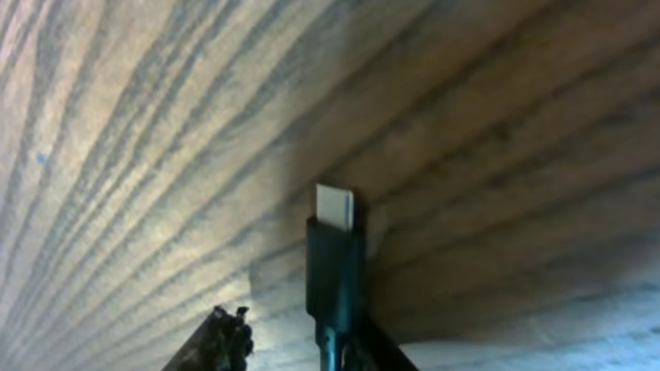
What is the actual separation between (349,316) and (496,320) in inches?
1.09

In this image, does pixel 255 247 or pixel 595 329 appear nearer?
pixel 595 329

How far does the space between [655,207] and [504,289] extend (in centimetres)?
2.7

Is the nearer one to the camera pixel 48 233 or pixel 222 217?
pixel 222 217

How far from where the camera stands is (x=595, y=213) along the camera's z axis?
2.65 inches

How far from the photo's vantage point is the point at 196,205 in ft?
0.341

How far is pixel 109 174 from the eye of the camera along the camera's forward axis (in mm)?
113

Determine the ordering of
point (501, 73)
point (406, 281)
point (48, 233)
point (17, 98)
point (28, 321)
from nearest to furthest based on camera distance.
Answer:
point (501, 73), point (406, 281), point (17, 98), point (48, 233), point (28, 321)

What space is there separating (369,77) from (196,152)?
0.045 meters

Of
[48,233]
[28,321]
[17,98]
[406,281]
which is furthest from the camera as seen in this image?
[28,321]

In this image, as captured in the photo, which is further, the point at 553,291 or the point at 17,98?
the point at 17,98

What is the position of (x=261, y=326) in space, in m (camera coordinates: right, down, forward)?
(-0.019, 0.039, 0.117)

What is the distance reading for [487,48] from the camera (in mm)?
62

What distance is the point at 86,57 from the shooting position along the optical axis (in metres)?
0.096

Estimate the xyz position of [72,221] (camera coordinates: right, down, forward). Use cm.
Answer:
(-8.4, 1.2, 13.3)

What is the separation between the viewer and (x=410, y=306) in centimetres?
9.1

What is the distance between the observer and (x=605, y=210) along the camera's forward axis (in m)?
0.067

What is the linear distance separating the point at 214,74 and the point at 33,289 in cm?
15.3

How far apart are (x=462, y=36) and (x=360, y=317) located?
5.7 cm

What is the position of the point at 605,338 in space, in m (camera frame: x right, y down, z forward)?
(0.047, 0.026, 0.077)

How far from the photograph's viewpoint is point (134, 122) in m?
0.099

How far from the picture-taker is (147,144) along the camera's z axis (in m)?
0.101

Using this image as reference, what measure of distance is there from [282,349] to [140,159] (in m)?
0.063
